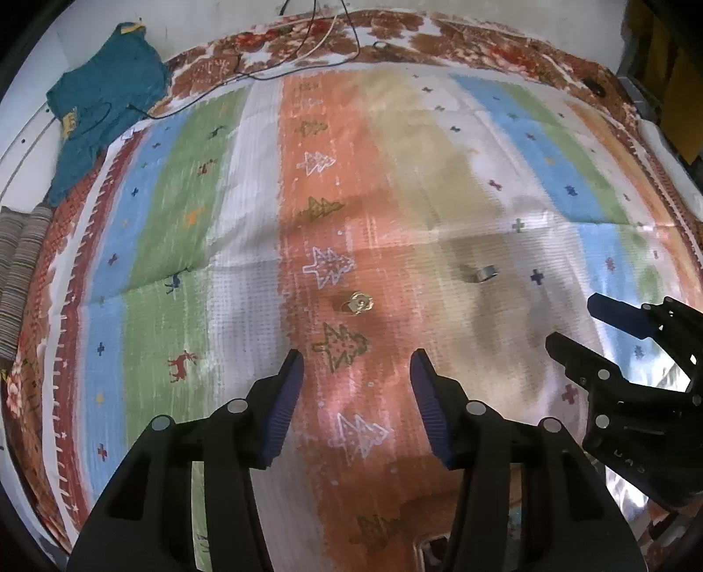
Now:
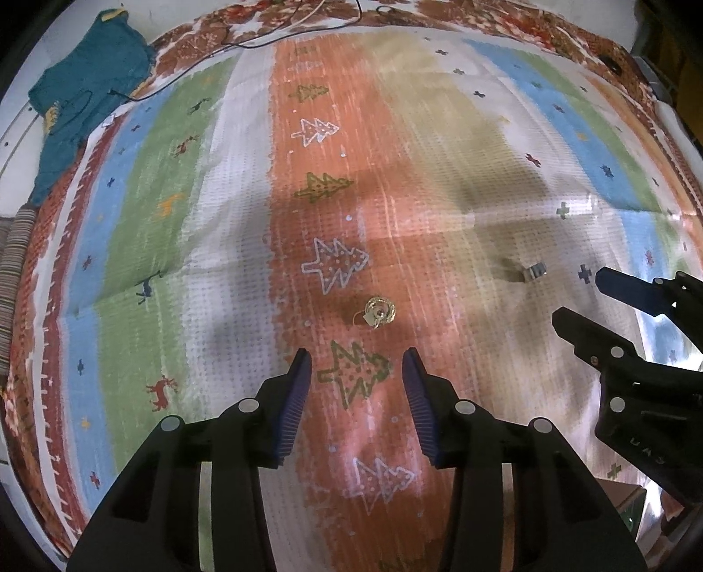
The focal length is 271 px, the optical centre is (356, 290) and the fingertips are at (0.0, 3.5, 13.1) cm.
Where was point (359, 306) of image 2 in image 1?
[345, 298]
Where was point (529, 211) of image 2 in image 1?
[487, 227]
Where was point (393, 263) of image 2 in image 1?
[372, 267]
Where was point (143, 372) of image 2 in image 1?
[166, 349]
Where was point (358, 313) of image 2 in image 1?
[344, 303]
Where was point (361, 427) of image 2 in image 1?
[344, 388]
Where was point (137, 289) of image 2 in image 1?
[166, 281]
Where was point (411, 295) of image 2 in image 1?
[385, 291]
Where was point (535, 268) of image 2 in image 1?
[487, 270]
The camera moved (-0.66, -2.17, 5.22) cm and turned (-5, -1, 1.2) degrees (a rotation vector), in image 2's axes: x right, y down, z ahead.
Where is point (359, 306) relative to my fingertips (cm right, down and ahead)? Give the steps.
In image 1: (345, 298)
Lens distortion: small
With the camera's turn undone = (345, 298) rotated by (5, 1, -1.2) degrees = (350, 275)
Shift in y = 275 - 306 = -31 px
Pixels from centre = 275 - 290 = -15 px
Depth = (focal length × move down - pixels from centre × move ahead) / shift = (271 × (-2.17) - (-15) × 5.22) / (-31) = (-588.07 - (-78.3)) / (-31) = -509.77 / (-31) = 16.4 cm
Right of the camera = (x - centre x) × depth / focal length = (359 - 356) × 16.4 / 271 = 0.2 cm
Down from the camera = (y - centre y) × depth / focal length = (306 - 290) × 16.4 / 271 = 1.0 cm
Offset = (right, down, depth) - fingertips = (0.2, 1.0, 16.4) - (0.0, 3.5, 13.1) = (0.2, -2.5, 3.3) cm
If I closed now, would that point be between the fingertips? no
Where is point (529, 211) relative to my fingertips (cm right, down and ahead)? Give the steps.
In image 1: (487, 227)
Lens distortion: too large to triangulate
Estimated depth ≈ 17.3 cm
Right of the camera ≈ 13.5 cm
Down from the camera ≈ -6.1 cm
Offset = (right, down, depth) - fingertips = (13.5, -6.1, 17.3) - (0.0, 3.5, 13.1) = (13.5, -9.6, 4.2) cm
If I closed now, would that point be between the fingertips? no
